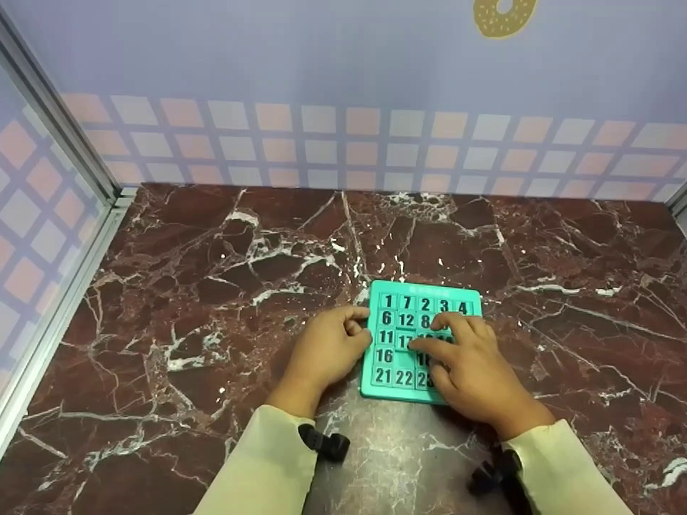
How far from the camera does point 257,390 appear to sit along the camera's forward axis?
1.782ft

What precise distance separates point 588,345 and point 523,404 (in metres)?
0.223

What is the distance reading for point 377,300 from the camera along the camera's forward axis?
61.7cm

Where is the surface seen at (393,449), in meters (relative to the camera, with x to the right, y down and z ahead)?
(0.067, 0.256, 0.492)

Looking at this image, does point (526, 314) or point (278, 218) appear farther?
point (278, 218)

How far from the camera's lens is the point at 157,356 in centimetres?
57.4

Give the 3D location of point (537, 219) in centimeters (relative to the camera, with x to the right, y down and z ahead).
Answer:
(39.6, -7.8, 73.6)

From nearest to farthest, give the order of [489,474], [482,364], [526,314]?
1. [489,474]
2. [482,364]
3. [526,314]

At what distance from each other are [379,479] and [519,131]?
61.7 centimetres

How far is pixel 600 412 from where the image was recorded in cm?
51.2

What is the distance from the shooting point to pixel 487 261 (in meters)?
0.674

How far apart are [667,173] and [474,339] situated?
61.3cm

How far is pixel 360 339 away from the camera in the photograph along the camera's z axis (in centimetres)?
52.3

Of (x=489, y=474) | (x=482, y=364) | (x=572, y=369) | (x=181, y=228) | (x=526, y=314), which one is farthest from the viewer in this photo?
(x=181, y=228)

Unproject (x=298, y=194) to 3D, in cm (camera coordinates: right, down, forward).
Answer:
(-9.0, -12.7, 77.4)

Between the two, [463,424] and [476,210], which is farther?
[476,210]

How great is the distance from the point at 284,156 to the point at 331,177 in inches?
3.94

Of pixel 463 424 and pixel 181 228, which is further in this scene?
pixel 181 228

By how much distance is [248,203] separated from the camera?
30.07 inches

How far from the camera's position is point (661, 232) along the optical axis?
71.4 cm

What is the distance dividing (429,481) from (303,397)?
19.8cm

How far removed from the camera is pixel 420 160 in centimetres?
73.1

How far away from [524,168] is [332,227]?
1.337 feet
